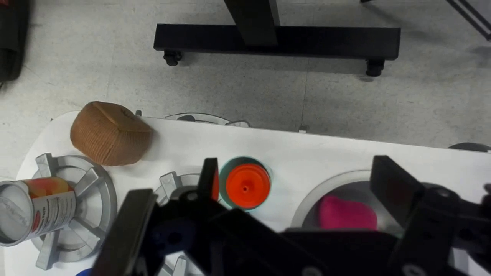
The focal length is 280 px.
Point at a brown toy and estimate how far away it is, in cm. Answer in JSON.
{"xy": [109, 133], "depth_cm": 27.8}
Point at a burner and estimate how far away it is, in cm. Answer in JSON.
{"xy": [70, 243], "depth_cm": 35.2}
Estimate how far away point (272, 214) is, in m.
0.31
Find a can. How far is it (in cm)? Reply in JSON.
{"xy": [38, 200], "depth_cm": 28.8}
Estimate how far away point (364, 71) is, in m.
0.75
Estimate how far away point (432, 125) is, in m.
0.71
